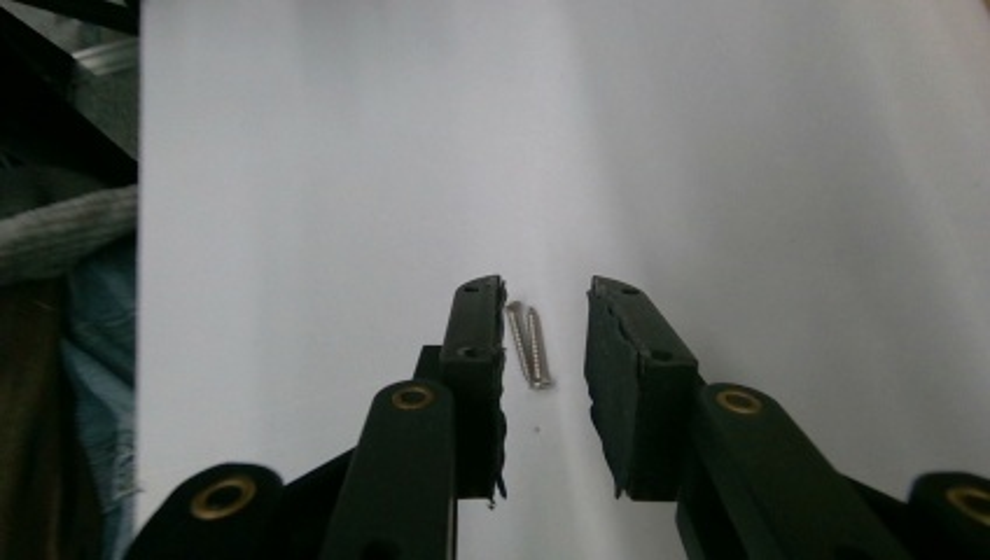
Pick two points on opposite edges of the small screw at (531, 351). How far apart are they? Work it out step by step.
Real size ~ 2.7 cm
Edges: (520, 302), (540, 388)
Apparent size = sqrt((540 - 520)**2 + (388 - 302)**2) = 88 px
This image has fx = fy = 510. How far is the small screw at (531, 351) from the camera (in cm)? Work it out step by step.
Depth = focal length * real size / apparent size = 510 * 2.7 / 88 = 15.6 cm
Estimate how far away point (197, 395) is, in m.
0.169
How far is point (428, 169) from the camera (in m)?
0.178
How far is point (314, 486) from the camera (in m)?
0.061
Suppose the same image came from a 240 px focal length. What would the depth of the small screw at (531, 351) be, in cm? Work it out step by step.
Depth = focal length * real size / apparent size = 240 * 2.7 / 88 = 7.4 cm
